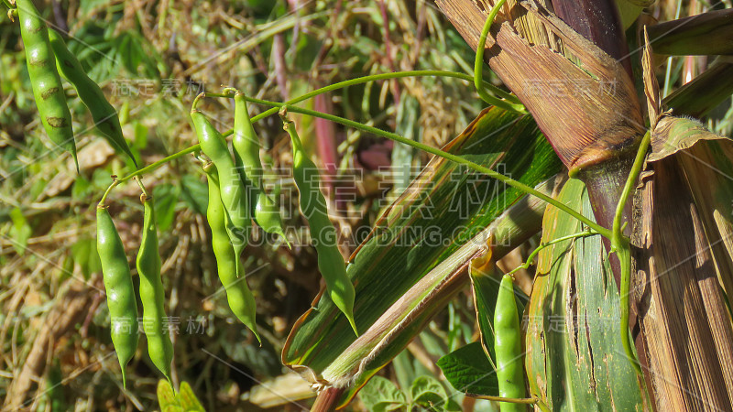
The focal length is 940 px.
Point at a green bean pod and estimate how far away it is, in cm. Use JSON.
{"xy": [321, 227], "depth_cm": 44.3}
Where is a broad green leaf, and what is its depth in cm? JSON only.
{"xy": [425, 251], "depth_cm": 57.0}
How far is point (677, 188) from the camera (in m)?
0.462
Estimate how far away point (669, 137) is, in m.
0.431
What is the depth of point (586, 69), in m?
0.457
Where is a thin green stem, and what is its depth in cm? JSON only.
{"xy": [321, 92], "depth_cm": 45.1}
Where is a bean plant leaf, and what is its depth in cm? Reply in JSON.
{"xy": [470, 370], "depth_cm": 56.2}
